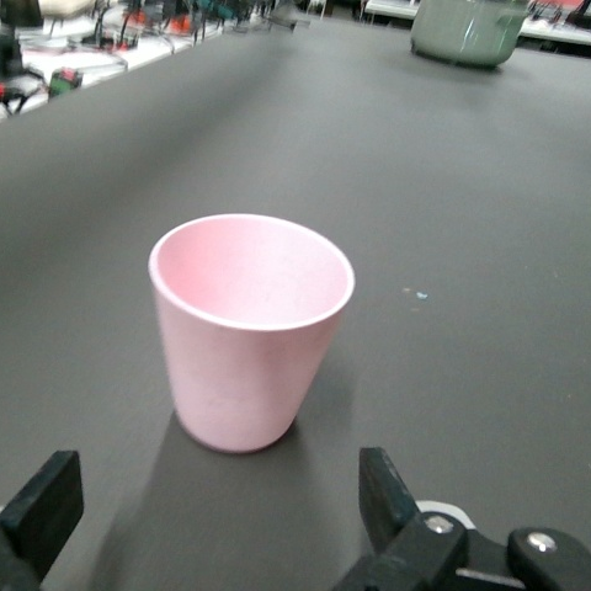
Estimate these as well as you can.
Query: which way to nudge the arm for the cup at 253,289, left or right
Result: The answer is right.
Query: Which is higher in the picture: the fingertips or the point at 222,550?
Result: The fingertips are higher in the picture.
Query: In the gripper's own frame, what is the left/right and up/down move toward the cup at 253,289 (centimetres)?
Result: You'd move 1.0 cm right and 6.2 cm up.
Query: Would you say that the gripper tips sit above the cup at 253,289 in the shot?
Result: No.
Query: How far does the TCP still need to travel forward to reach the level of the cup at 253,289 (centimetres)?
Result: 6.1 cm more.
